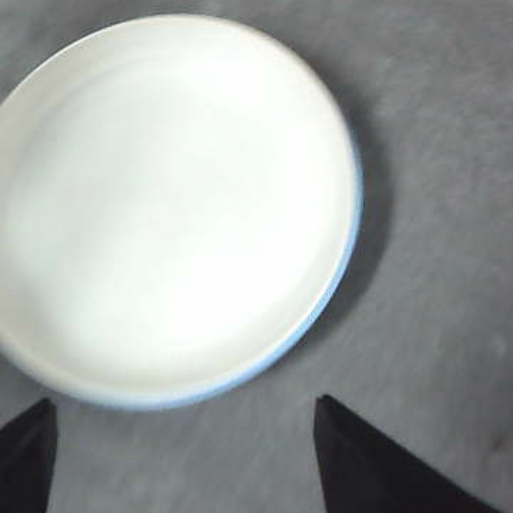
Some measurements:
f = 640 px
Depth of the white plate from the viewer? Answer in cm. Digits only.
34.3
Judging by the image, how wide do you think the white plate is? Answer in cm. Digits only.
20.1
